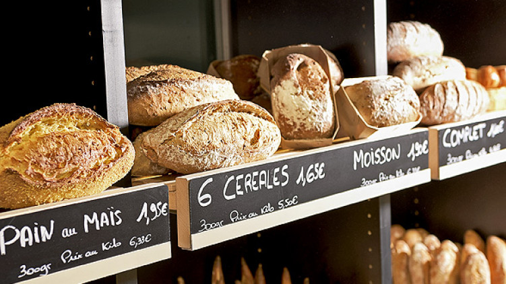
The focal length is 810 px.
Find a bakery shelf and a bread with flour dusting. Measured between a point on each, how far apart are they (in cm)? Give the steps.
Bakery shelf: pixel (295, 187), depth ≈ 129.7 cm
Bread with flour dusting: pixel (302, 98), depth ≈ 139.3 cm
Offset across the image ≈ 14.9 cm
Depth offset = 139.3 - 129.7 = 9.6 cm
Straight-line distance = sqrt(offset across the image^2 + depth offset^2) = sqrt(14.9^2 + 9.6^2) = 17.7 cm
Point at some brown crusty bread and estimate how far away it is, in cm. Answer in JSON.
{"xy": [213, 137], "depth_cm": 119.4}
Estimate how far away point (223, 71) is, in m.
1.538
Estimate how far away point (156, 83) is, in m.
1.246
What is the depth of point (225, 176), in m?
1.188
